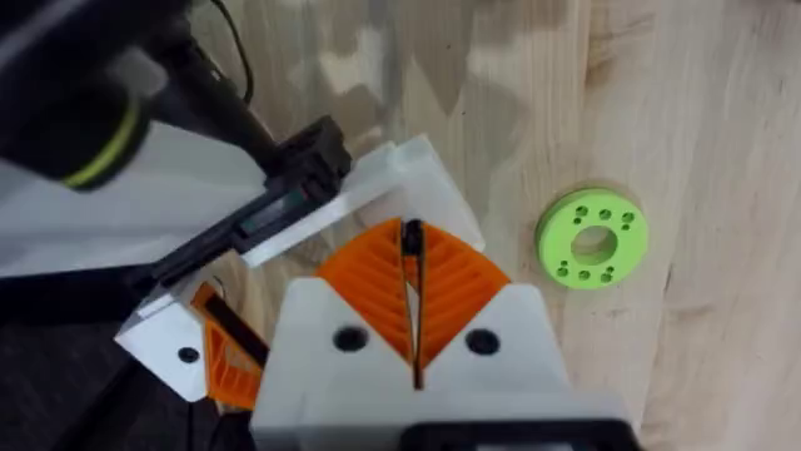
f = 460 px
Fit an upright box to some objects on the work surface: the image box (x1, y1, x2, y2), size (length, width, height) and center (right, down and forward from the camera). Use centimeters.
green round disc: [536, 188, 648, 289]; [8.7, 8.6, 2.1]; [15.6, 0.8, 37.9] cm

